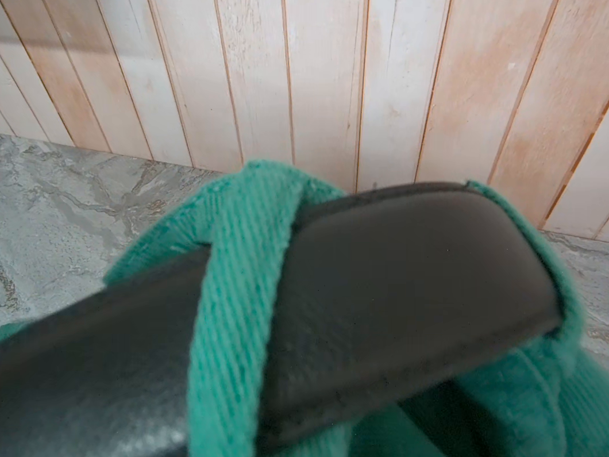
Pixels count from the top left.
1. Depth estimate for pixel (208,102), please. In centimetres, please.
Approximately 45.4 centimetres.
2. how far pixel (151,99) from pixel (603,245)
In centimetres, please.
Just about 52.5 centimetres.
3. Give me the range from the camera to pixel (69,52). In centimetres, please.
Looks like 45.1 centimetres.
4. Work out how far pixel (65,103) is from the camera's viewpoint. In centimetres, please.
Around 51.4 centimetres.
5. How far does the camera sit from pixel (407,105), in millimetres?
Somewhere near 380 millimetres.
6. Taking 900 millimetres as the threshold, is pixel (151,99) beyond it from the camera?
No
